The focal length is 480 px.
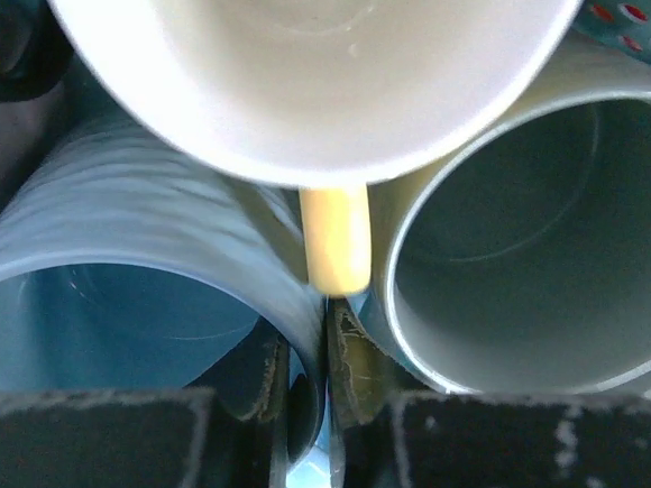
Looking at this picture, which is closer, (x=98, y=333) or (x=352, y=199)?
(x=352, y=199)

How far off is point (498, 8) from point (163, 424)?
0.257 feet

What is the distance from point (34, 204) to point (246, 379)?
6.6 cm

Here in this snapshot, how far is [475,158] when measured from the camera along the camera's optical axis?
185 mm

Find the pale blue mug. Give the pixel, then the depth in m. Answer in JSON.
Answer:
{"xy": [109, 229], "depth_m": 0.097}

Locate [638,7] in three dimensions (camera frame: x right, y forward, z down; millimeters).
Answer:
(83, 128, -63)

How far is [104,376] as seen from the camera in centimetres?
14.9

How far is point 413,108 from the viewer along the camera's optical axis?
8.8 centimetres

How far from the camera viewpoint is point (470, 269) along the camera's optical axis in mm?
202

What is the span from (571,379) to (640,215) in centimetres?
5.7

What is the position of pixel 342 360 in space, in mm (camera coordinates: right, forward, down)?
(3, 90, 22)

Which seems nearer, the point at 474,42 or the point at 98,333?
the point at 474,42

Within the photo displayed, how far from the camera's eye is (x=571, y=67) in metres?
0.103

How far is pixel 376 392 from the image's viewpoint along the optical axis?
75 mm

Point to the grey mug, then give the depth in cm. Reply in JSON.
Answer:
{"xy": [569, 229], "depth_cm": 18.6}

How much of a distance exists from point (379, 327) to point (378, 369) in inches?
1.88

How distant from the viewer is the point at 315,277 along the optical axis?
4.29 inches

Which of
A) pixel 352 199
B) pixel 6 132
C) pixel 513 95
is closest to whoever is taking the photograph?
pixel 513 95

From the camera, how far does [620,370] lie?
135 mm

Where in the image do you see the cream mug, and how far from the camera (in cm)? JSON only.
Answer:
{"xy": [312, 38], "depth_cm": 15.7}
